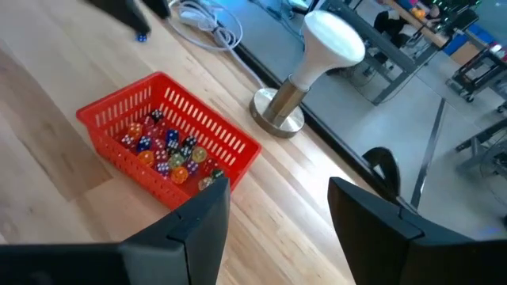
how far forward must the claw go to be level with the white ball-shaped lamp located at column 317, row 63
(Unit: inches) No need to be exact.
About 10 inches.
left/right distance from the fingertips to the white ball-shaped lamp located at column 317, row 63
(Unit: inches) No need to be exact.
3 inches right, roughly.
